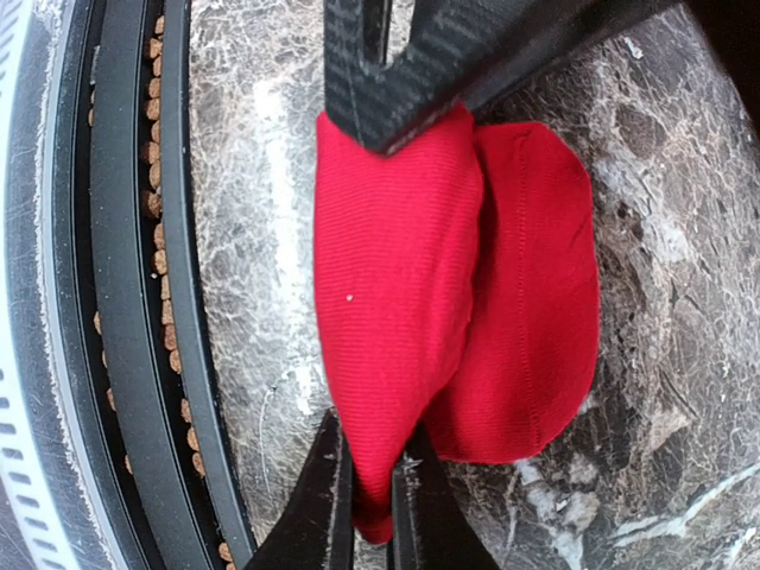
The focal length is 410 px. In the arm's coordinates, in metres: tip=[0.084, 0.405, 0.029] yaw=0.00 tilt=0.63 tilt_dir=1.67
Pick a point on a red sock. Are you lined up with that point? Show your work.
Red sock: at (457, 284)
Spot straight below the gripper: (373, 431)
Error right in the image ≈ 0.016 m
Error up in the image ≈ 0.030 m
Image right, in the arm's axes = (cos(yaw), sin(yaw)) = (cos(0.00), sin(0.00)) = (1.000, 0.000)
Image up, in the arm's axes = (-sin(yaw), cos(yaw)) = (0.000, 1.000)
Move = error right × image right + error up × image up = 0.016 × (1.000, 0.000) + 0.030 × (0.000, 1.000) = (0.016, 0.030) m
Target = tip + move = (0.084, 0.405) + (0.016, 0.030) = (0.100, 0.435) m
Length of the move = √(0.016² + 0.030²) = 0.034 m
Lined up (within 0.02 m)? 0.034 ≥ 0.02, so no
